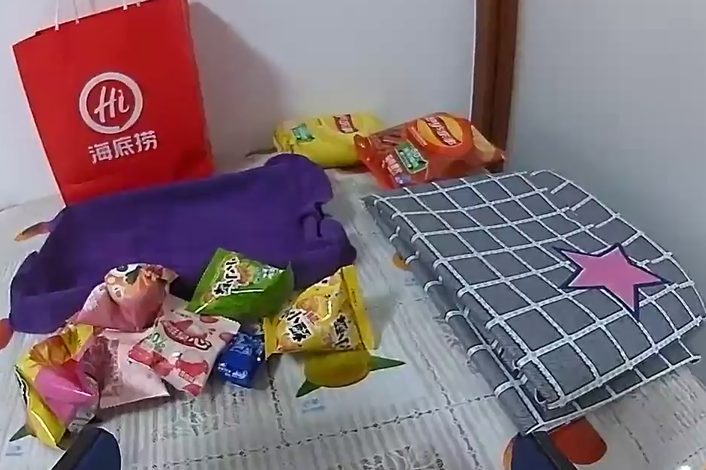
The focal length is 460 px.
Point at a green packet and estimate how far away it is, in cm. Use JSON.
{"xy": [242, 288], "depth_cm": 36.5}
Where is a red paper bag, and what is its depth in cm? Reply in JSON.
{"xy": [113, 91], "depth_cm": 49.8}
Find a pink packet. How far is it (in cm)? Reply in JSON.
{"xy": [129, 299], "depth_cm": 34.1}
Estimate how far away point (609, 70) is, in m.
0.449
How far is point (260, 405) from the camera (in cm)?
33.2
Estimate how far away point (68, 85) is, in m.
0.475
